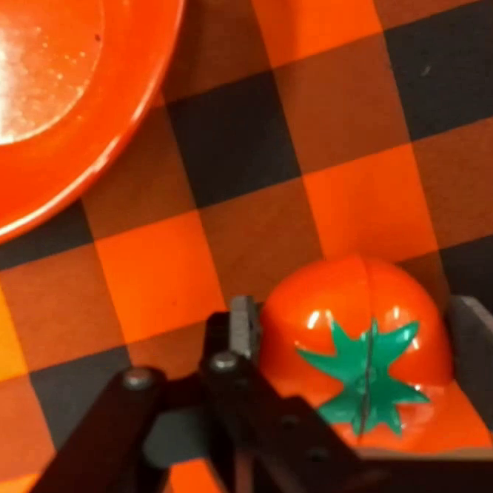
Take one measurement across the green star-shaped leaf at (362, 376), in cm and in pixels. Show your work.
Actual size ≈ 2.6 cm
Endpoints: (362, 430), (363, 332)
Apparent size = √((363 − 362)² + (430 − 332)²) = 98 px
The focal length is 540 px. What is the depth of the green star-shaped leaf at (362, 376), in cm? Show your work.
Distance = focal length × actual size / apparent size = 540 × 2.6 / 98 = 14.3 cm
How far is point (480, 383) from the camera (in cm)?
14.2
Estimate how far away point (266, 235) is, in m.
0.201
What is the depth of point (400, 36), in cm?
19.1
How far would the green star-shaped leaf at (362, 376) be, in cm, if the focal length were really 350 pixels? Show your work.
Distance = focal length × actual size / apparent size = 350 × 2.6 / 98 = 9.3 cm
